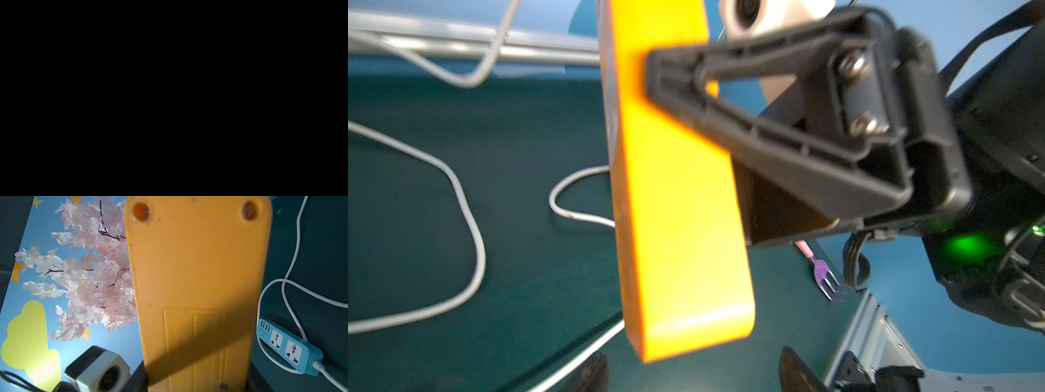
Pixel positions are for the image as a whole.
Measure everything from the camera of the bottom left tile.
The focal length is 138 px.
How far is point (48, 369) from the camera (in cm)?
58.1
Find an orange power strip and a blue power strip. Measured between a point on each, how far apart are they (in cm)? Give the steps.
Orange power strip: at (196, 265), depth: about 5.6 cm
Blue power strip: at (289, 348), depth: about 29.3 cm
Offset across the image: about 25.0 cm
Depth offset = 29.3 - 5.6 = 23.7 cm
Distance = sqrt(offset across the image^2 + depth offset^2) = sqrt(25.0^2 + 23.7^2) = 34.4 cm
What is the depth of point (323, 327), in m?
0.271
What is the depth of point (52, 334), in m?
0.393
